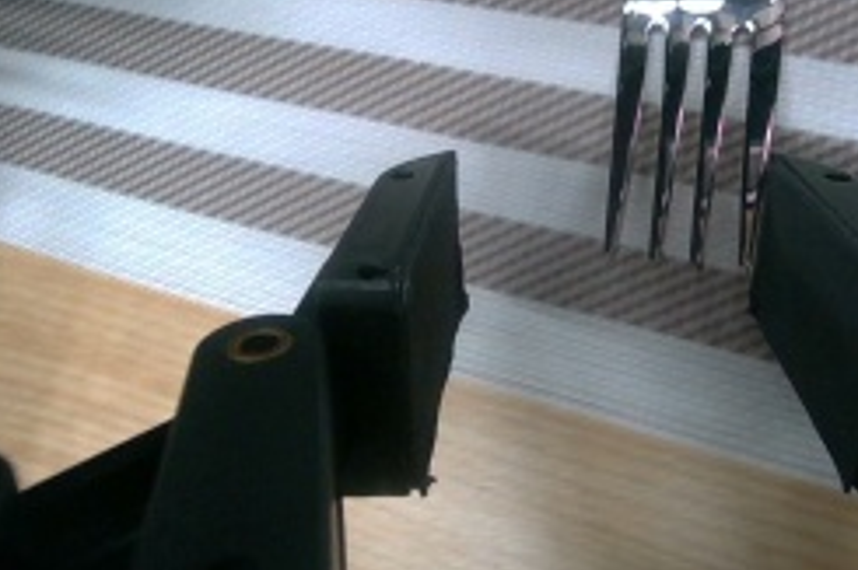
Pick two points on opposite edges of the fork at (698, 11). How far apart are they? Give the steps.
Actual size ≈ 2.3 cm
Endpoints: (626, 6), (780, 18)
Apparent size = √((780 - 626)² + (18 - 6)²) = 154 px
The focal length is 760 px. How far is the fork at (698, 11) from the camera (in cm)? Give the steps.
Distance = focal length · actual size / apparent size = 760 · 2.3 / 154 = 11.4 cm
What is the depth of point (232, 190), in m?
0.135
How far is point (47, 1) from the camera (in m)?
0.153
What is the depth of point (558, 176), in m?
0.121
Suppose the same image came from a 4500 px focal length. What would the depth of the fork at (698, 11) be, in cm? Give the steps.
Distance = focal length · actual size / apparent size = 4500 · 2.3 / 154 = 67.2 cm
